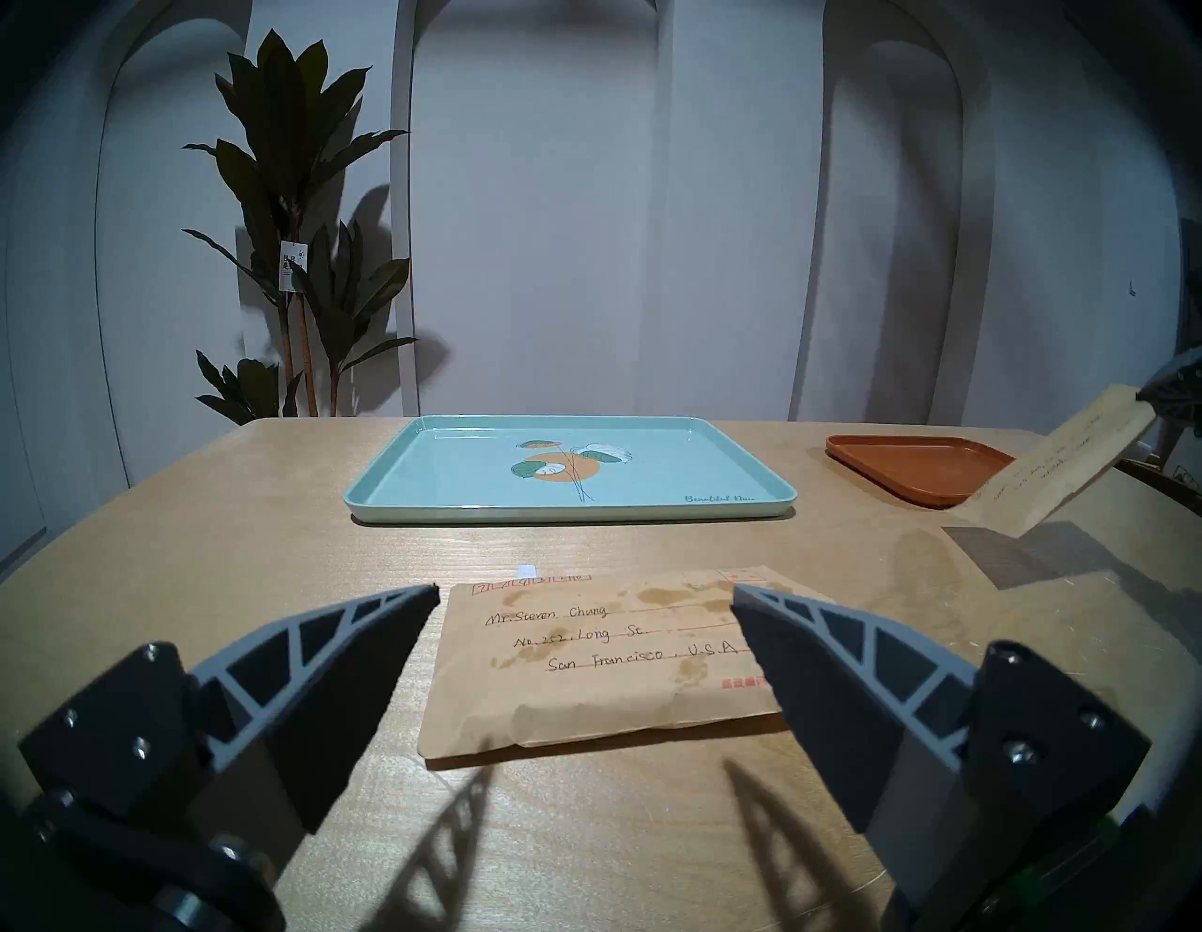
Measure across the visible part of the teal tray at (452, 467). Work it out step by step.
True size ~ 34.4 cm
Edges: (365, 469), (769, 469)
Size in the image = 769 - 365 = 404 px
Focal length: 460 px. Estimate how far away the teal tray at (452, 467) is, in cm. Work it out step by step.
Depth = focal length * true size / size in the image = 460 * 34.4 / 404 = 39.2 cm
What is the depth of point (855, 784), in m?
0.07
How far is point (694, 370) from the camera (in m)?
1.50
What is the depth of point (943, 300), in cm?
169.6
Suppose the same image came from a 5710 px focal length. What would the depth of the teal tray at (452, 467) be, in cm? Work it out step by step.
Depth = focal length * true size / size in the image = 5710 * 34.4 / 404 = 486.2 cm
